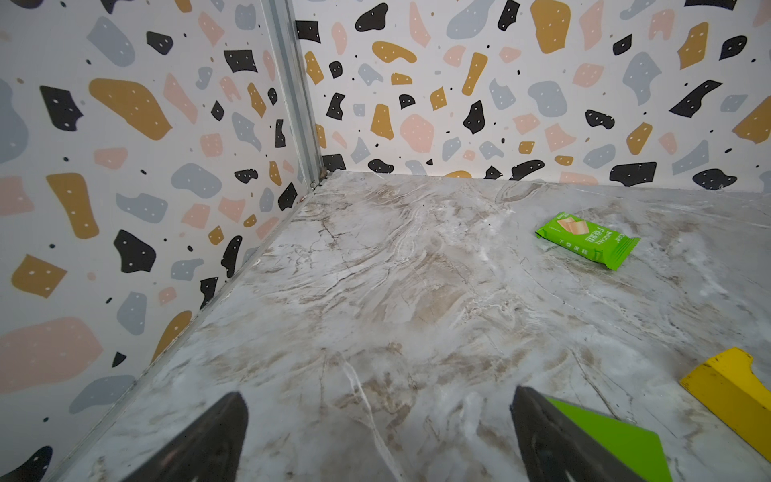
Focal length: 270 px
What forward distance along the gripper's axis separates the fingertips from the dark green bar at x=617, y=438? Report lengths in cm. 3.3 centimeters
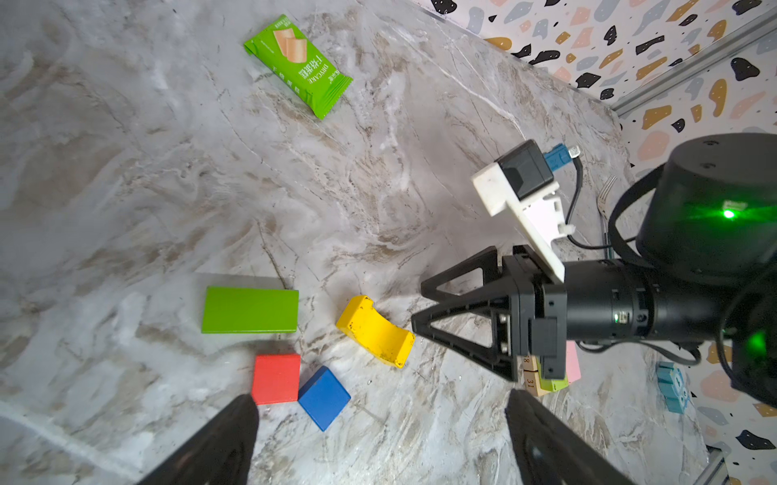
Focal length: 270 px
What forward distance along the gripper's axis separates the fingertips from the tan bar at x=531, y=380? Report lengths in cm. 15.9 centimeters
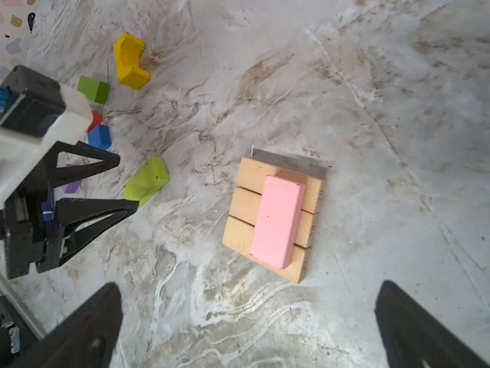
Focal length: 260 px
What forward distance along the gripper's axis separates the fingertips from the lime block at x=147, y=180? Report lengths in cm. 18.8 centimeters
